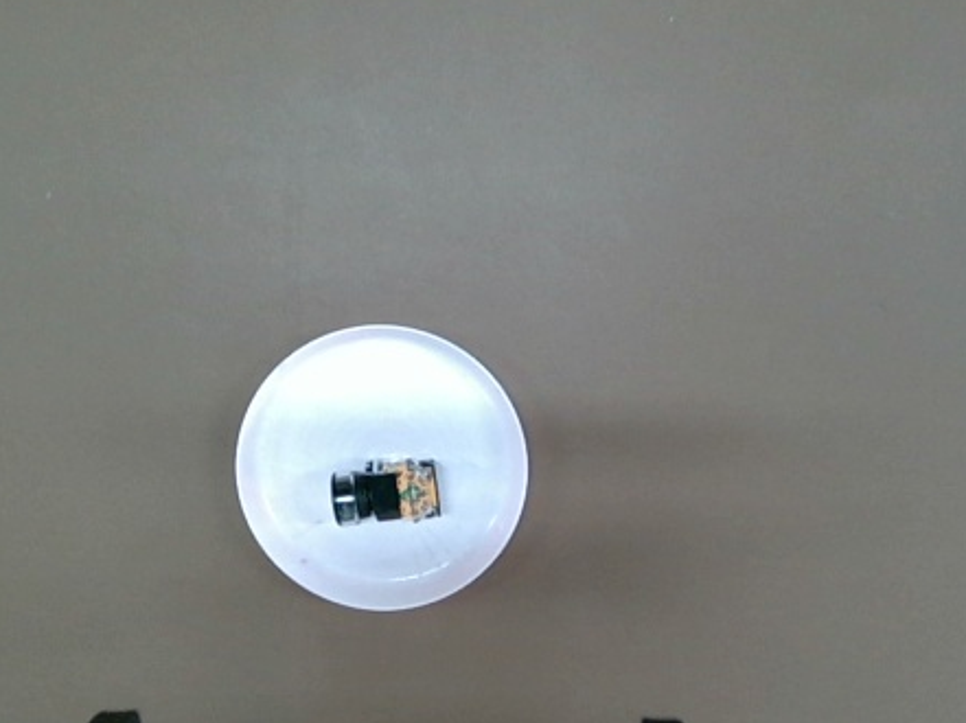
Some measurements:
In the real world, how wide is the plate? Use cm. Just the number.
18.6
please estimate depth for the plate
Use cm. Just the number.
54.8
